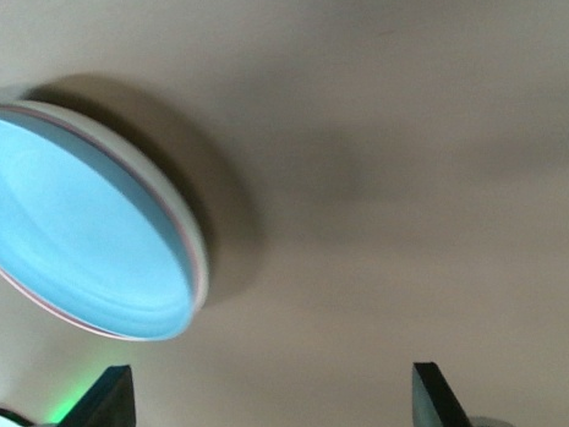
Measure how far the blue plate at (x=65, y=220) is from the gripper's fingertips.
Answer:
I'd put it at 26.1 cm.
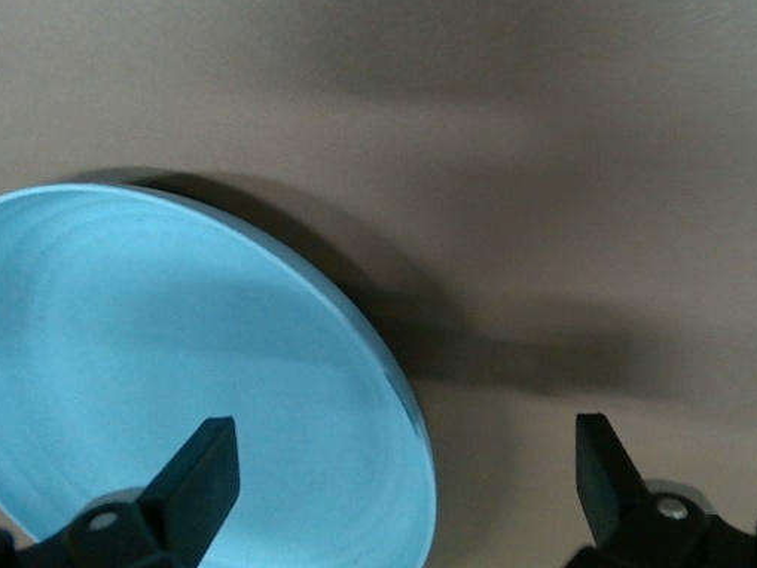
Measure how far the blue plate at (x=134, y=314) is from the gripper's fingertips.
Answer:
I'd put it at 12.2 cm.
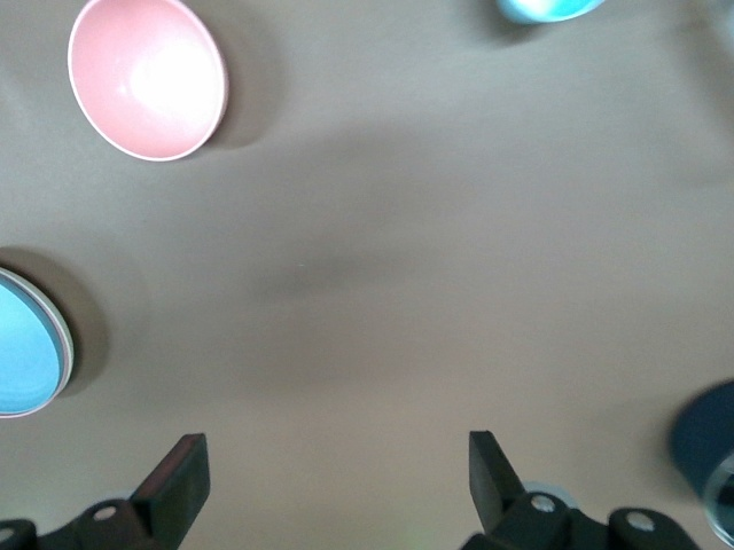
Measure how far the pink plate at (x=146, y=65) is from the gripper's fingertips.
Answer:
I'd put it at 41.4 cm.
